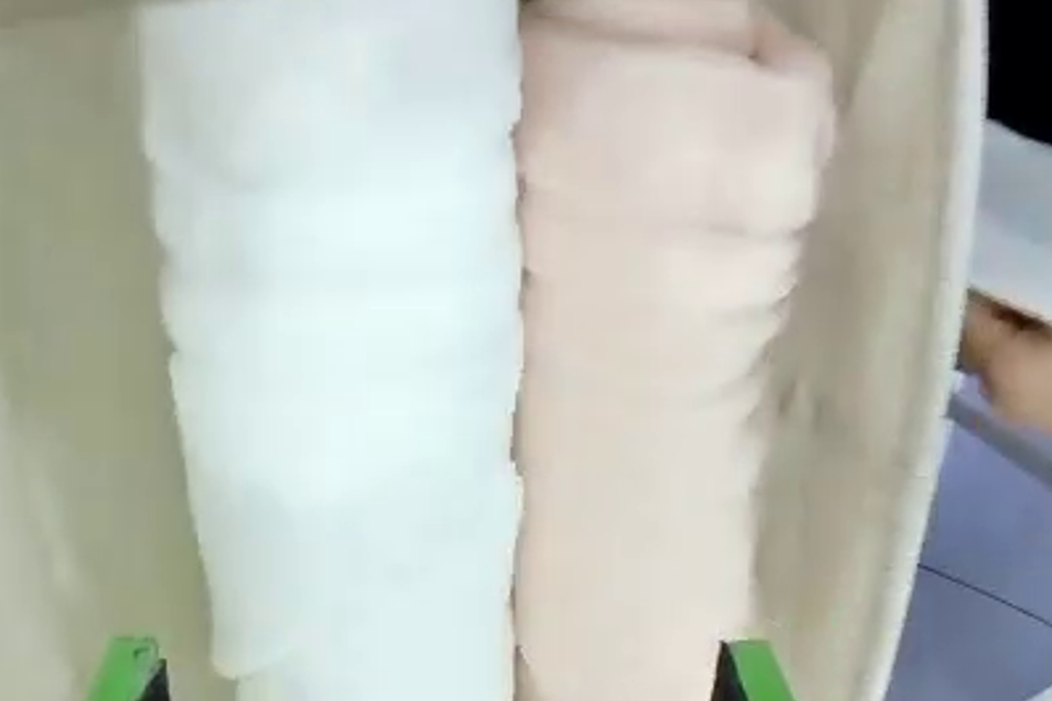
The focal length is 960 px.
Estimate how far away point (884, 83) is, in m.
0.184
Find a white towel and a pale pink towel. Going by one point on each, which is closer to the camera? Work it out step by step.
White towel: at (326, 117), depth ≈ 15.4 cm
Pale pink towel: at (677, 112), depth ≈ 17.9 cm
Depths: 15.4 < 17.9
Closer to the camera: white towel
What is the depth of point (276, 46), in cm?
14.9
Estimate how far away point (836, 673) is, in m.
0.247
